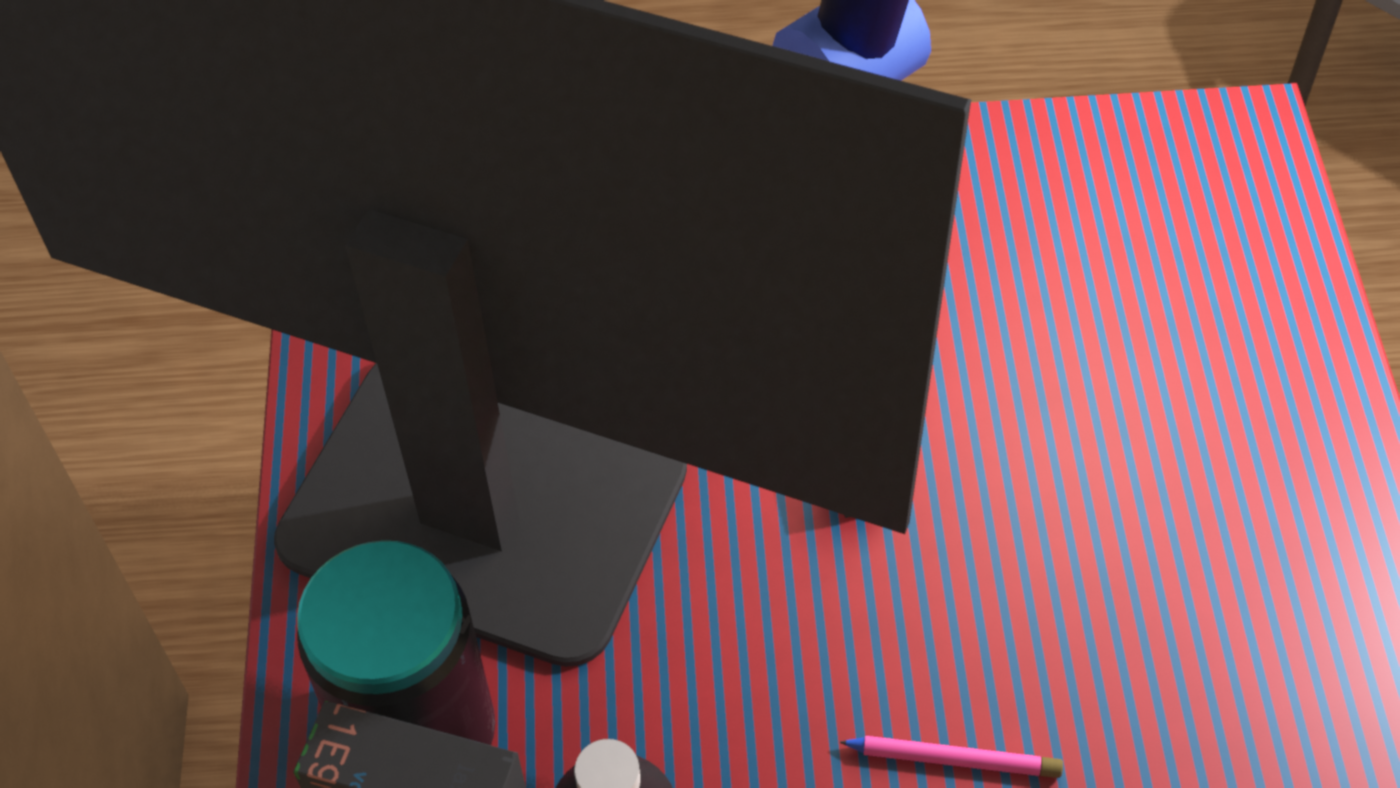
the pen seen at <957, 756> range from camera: 1.07 metres.
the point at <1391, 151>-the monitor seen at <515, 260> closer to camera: The monitor seen at <515, 260>.
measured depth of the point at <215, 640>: 2.12 metres.
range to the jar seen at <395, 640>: 0.96 metres.
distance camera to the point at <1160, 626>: 1.13 metres.
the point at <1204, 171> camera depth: 1.33 metres.
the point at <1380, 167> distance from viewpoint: 2.48 metres.
